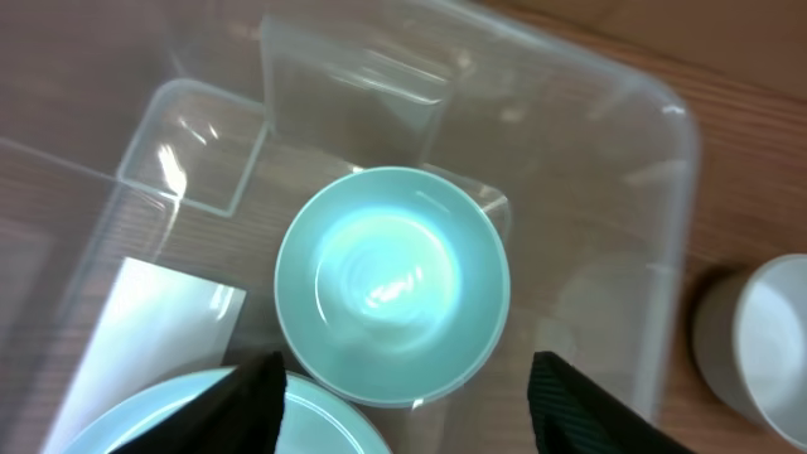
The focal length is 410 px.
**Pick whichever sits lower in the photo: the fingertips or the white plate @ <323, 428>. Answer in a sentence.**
In the photo, the white plate @ <323, 428> appears lower than the fingertips.

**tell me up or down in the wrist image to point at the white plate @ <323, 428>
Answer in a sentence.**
Go down.

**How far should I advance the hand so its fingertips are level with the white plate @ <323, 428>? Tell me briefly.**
Around 8.4 cm forward.

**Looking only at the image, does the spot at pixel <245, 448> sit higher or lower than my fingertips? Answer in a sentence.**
In the image, the spot at pixel <245, 448> appears lower than the fingertips.

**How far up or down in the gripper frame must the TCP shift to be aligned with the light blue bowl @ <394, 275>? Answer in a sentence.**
The gripper's vertical error to the light blue bowl @ <394, 275>, expressed in its own frame, is 5.8 cm down.

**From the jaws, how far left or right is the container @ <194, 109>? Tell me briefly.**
For the container @ <194, 109>: 13.4 cm to the left.

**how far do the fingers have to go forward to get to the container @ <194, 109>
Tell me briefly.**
Looks like 19.8 cm.

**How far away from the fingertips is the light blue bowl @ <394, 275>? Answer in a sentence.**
Distance is 15.1 cm.

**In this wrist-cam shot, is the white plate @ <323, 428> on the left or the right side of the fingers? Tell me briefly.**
Should be left.

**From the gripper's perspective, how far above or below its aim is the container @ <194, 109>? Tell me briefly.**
Target offset 3.0 cm up.

